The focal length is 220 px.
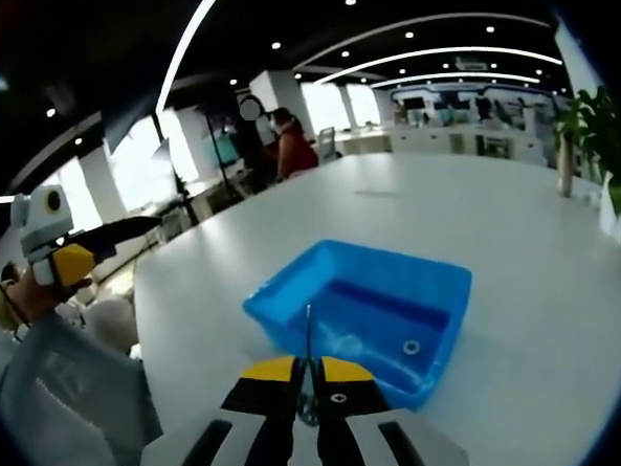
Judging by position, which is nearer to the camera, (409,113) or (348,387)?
(348,387)

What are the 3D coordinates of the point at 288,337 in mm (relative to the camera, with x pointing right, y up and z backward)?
(-17, -80, -157)

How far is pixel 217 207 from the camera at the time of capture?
105.75 inches

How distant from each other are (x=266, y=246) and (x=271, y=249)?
0.021 metres

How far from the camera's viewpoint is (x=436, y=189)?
0.470 meters

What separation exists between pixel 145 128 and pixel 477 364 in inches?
177.07

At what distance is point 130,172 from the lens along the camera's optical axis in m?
2.805

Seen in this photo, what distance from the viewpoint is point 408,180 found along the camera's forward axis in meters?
0.564

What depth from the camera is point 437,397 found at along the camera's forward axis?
11.1cm

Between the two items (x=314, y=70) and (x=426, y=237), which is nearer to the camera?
(x=426, y=237)

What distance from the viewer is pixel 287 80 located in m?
3.315

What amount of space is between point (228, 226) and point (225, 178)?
1421 millimetres

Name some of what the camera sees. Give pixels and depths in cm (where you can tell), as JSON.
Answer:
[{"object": "container", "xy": [366, 298], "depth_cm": 22.4}, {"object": "tweezers", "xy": [308, 330]}, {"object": "washer", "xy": [411, 348], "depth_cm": 15.6}]

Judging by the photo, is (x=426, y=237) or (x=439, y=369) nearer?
(x=439, y=369)

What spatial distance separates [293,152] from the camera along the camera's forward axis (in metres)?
1.749

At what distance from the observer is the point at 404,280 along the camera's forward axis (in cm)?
19.4

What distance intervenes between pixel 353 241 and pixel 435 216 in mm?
162

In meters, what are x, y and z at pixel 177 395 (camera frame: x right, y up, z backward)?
(-0.138, -0.165, -0.153)
